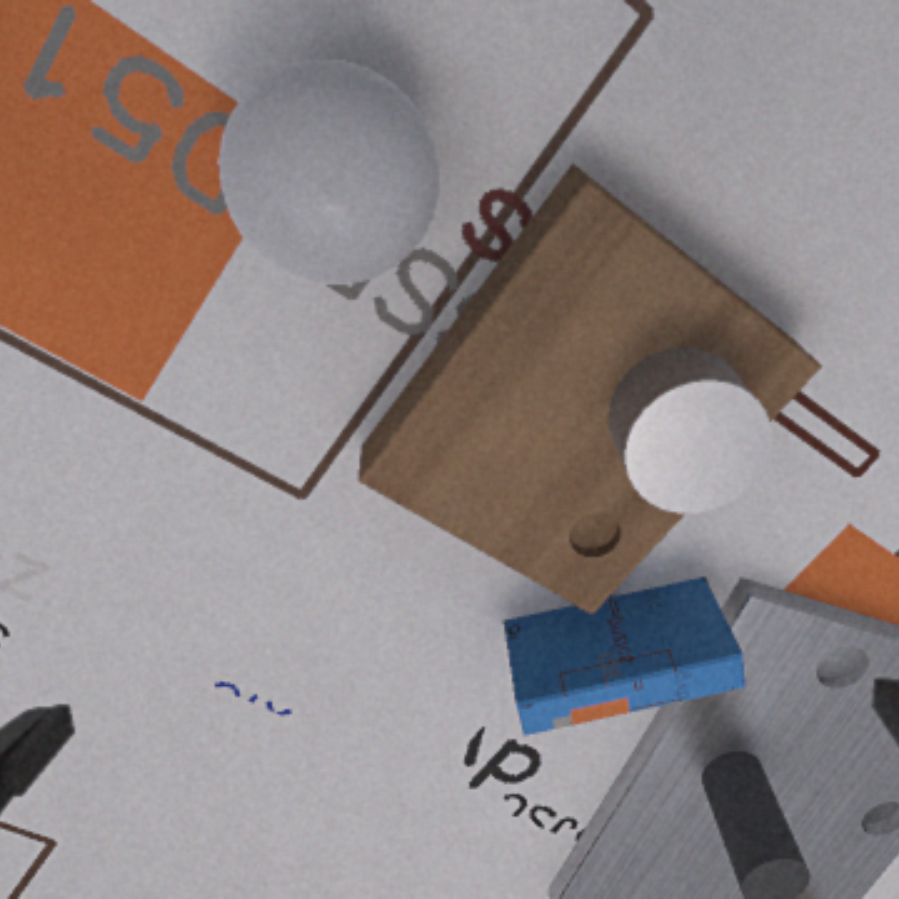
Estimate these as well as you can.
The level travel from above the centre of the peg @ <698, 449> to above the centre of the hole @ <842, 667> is 10.5 centimeters.
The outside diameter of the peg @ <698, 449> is 3.1 centimeters.
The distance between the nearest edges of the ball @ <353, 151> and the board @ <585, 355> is 2.0 centimeters.
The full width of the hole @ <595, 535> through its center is 1.2 centimeters.
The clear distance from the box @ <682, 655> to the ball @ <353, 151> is 10.6 centimeters.
